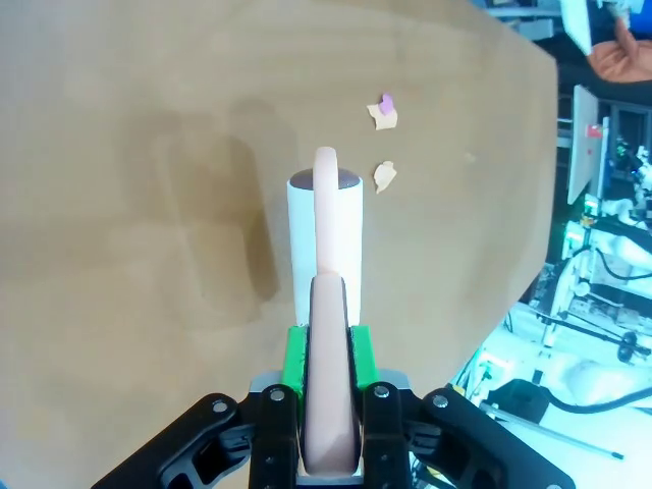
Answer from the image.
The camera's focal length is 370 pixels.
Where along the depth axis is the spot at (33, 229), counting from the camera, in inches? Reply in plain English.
The distance between the lens and the spot at (33, 229) is 5.7in.

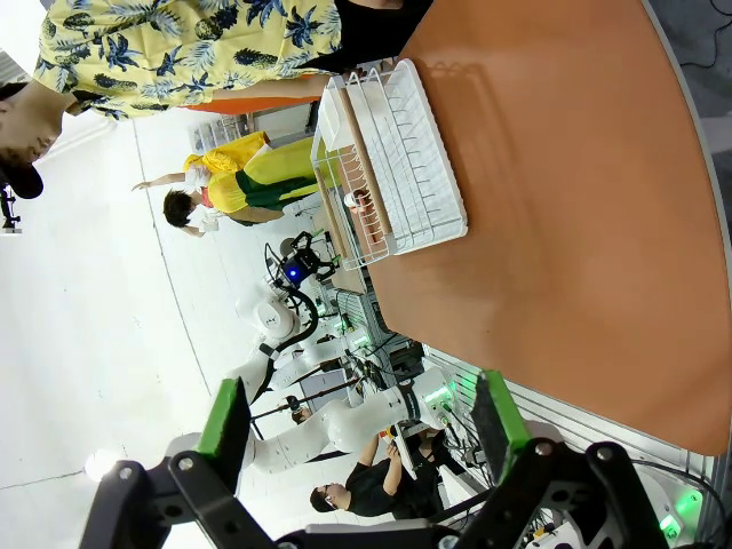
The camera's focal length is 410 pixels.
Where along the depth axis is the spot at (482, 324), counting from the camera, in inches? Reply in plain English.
The distance between the lens and the spot at (482, 324) is 28.4in.

